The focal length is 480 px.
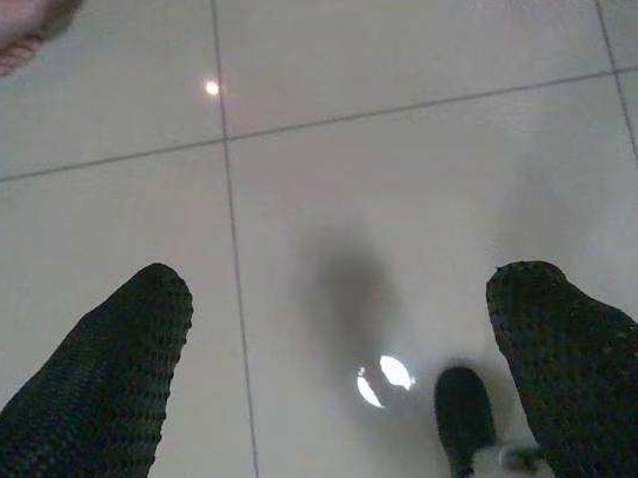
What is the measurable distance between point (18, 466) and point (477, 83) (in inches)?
28.65

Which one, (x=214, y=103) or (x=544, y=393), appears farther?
(x=214, y=103)

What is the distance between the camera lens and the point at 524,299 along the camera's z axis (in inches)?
3.39

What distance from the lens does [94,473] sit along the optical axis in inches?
2.31

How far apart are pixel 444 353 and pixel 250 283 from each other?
0.281 m

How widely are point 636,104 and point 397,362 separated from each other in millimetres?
467

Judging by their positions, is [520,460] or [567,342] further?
[520,460]

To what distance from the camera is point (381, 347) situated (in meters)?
0.646

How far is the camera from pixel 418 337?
644mm

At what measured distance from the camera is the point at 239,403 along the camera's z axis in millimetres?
651

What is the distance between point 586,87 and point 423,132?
0.223 metres

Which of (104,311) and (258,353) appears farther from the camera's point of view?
(258,353)

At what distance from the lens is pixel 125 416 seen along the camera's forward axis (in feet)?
0.217

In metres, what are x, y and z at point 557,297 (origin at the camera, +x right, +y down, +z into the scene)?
(0.039, 0.010, 0.079)

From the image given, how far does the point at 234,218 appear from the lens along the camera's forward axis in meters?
0.700

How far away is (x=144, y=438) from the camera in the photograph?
0.238ft

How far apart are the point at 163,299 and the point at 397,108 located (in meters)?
0.662

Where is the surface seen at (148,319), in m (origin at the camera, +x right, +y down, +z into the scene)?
(-0.028, 0.013, 0.077)

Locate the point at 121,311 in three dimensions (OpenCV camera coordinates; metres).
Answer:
(-0.033, 0.012, 0.078)

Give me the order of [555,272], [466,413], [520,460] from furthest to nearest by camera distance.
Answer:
[466,413]
[520,460]
[555,272]

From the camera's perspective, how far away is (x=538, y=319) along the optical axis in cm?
8.1

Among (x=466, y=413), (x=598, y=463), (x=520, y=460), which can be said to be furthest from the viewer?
(x=466, y=413)

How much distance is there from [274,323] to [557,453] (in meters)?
0.604
